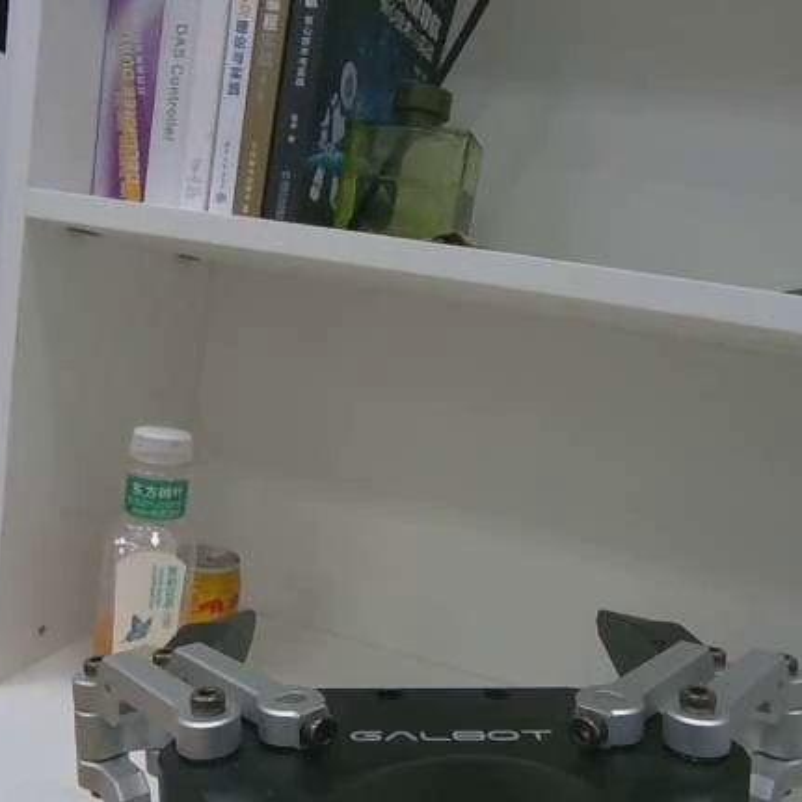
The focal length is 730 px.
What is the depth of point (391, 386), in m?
0.661
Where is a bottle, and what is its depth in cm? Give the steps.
Position in the image: (149, 548)
Endpoints: (108, 538), (190, 548)
Span in the image = sqrt((190 - 108)^2 + (548 - 538)^2) = 83 px
Actual span ≈ 5.3 cm
Distance from the camera = focal length * actual span / span in the image = 730 * 5.3 / 83 = 46.6 cm
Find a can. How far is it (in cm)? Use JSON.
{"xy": [220, 566], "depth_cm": 58.6}
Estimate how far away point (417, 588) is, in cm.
67.7
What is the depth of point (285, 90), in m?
0.462
